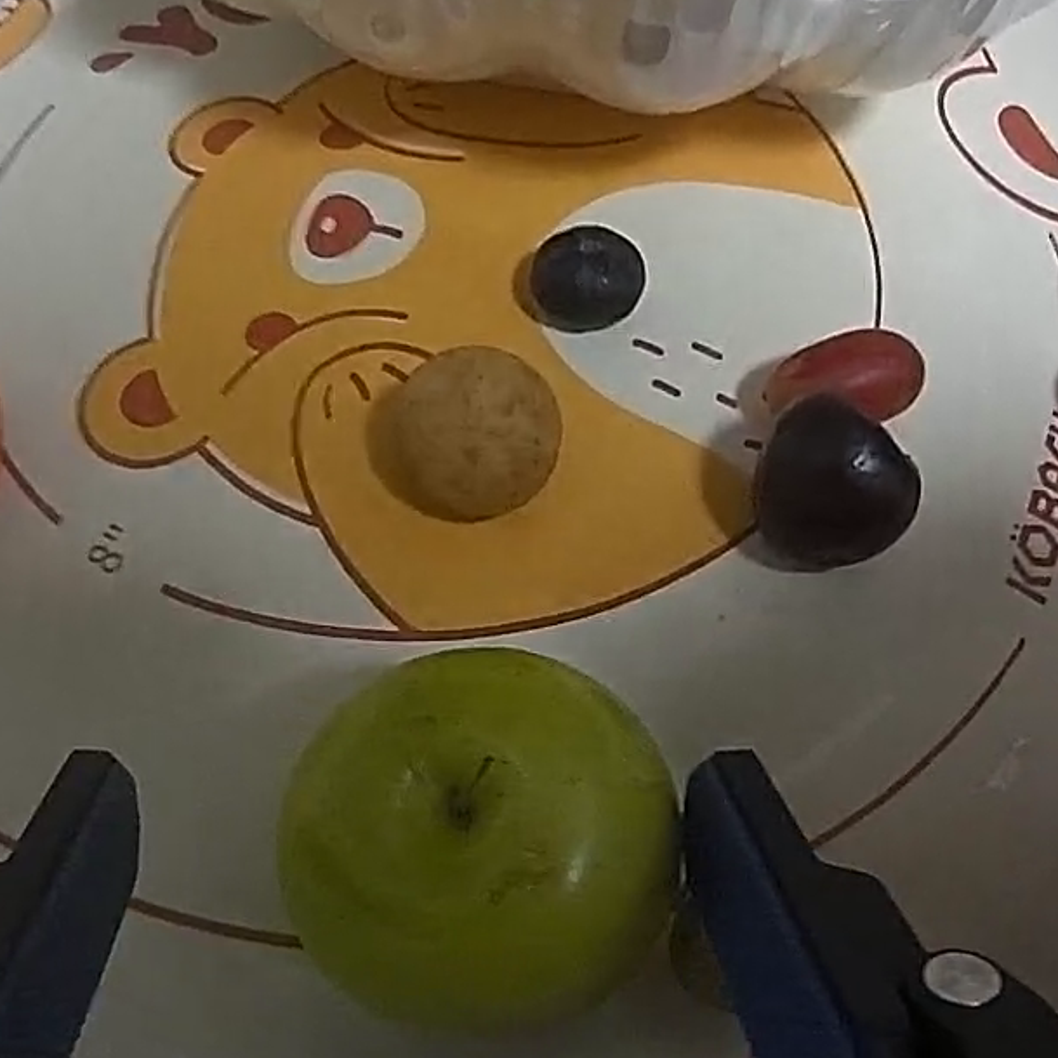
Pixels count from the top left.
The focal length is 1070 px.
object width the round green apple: 4.4 cm.
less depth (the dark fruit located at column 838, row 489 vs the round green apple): The round green apple.
